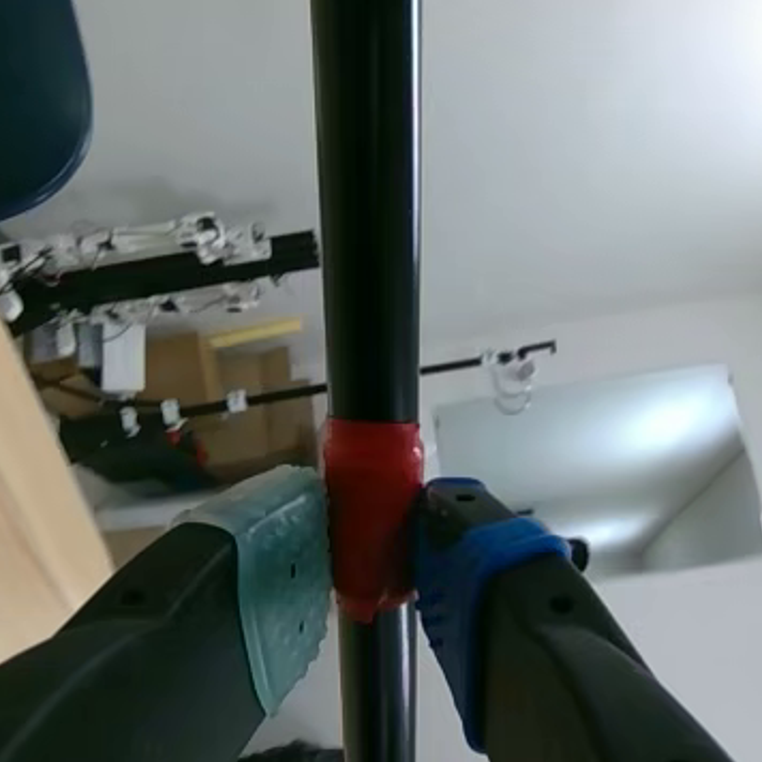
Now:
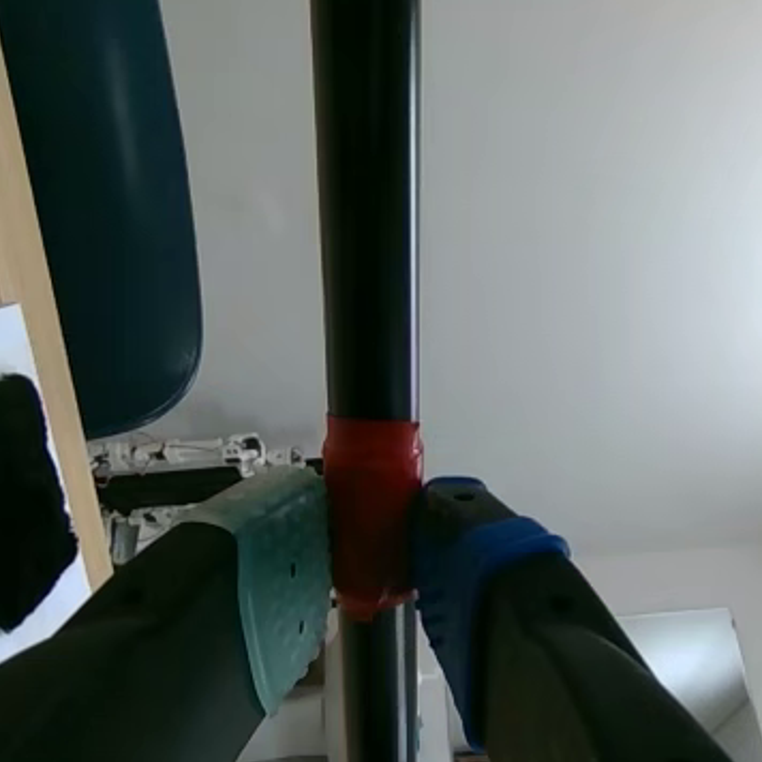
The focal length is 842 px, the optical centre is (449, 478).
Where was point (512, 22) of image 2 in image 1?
out of view
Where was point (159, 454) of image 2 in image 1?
[107, 244]
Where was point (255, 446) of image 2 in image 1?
[212, 226]
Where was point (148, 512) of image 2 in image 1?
[110, 309]
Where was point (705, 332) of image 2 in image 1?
[703, 55]
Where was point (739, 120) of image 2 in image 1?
out of view
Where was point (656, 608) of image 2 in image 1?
[650, 370]
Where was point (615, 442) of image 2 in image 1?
[604, 192]
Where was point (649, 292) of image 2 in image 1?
[639, 7]
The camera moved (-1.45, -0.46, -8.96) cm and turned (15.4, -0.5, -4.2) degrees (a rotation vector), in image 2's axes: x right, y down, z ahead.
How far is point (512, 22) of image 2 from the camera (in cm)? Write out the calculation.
In image 1: out of view, so can't triangulate
Depth by eye ≈ 123.6 cm
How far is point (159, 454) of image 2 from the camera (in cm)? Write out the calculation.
In image 1: (107, 244)
Lens distortion: small
Without the rotation = (107, 244) rotated by (-15.4, 0.5, 4.2) degrees = (138, 453)
Disparity in x = 138 - 159 = -21 px
Pixels from centre = 138 - 449 = -311 px
Depth = (focal length × move right - pixels from centre × move ahead) / disparity = (842 × (-1.45) - (-311) × (-8.96)) / (-21) = (-1220.9 - 2786.56) / (-21) = -4007.46 / (-21) = 190.8 cm
